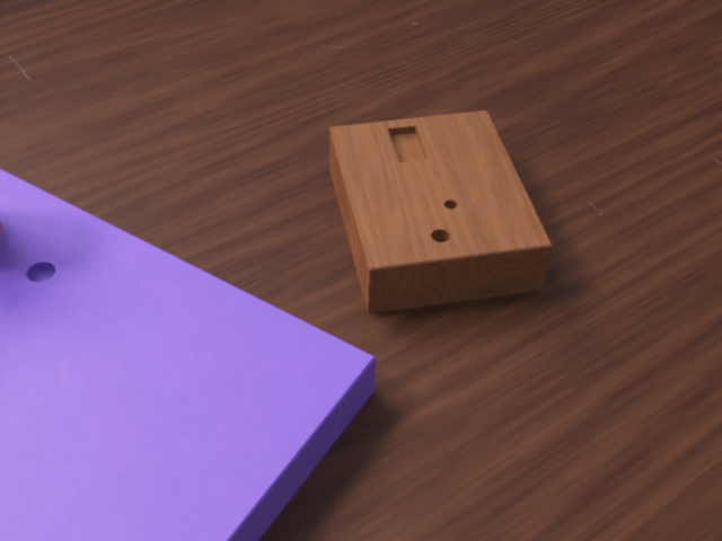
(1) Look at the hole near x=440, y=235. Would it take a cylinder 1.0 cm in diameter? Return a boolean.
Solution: false
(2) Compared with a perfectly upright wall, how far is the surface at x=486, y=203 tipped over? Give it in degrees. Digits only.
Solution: 90
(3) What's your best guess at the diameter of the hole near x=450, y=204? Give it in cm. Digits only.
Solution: 0.4
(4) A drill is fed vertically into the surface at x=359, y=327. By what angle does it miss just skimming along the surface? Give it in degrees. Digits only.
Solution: 90
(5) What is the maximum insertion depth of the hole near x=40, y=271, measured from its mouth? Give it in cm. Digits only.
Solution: 0.3
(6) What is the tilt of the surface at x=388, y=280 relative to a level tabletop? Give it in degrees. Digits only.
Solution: 90
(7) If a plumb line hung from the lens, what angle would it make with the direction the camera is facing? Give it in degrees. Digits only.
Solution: 44
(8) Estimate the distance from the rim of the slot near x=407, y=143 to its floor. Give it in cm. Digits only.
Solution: 0.3
